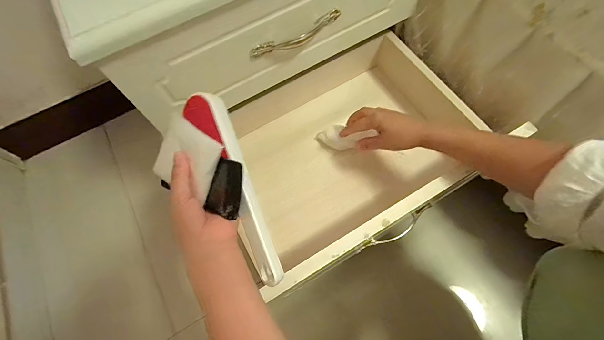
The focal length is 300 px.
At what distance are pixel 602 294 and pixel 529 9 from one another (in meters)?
0.342

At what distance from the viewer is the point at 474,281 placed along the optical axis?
595 millimetres

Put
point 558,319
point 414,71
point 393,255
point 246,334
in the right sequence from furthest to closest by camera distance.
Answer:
point 393,255, point 414,71, point 558,319, point 246,334

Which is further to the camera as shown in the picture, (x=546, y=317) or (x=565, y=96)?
(x=565, y=96)

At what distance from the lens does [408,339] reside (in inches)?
23.43

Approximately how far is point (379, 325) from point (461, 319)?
0.157m

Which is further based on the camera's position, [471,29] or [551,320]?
[471,29]

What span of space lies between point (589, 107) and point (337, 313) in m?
0.543

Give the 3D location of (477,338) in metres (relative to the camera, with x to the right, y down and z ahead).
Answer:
(0.332, 0.320, 0.560)

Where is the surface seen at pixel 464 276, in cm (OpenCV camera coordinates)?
(33.1, 21.8, 60.4)

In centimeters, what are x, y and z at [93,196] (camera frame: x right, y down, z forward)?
(-52.1, 6.7, 73.9)

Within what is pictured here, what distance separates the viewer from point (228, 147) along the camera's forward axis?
0.384m

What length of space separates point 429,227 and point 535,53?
0.372 metres

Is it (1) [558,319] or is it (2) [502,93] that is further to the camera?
(2) [502,93]

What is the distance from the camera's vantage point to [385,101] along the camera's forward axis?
596mm

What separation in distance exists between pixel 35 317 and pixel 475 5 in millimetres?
934

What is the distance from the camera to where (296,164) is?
0.549m

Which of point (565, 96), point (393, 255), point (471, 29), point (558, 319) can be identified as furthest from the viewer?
point (393, 255)

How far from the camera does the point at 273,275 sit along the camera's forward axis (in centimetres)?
34.9

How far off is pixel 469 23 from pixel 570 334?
420 mm

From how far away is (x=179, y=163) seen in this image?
363 mm

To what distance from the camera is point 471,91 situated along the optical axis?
1.631 feet

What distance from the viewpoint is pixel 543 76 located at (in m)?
0.407
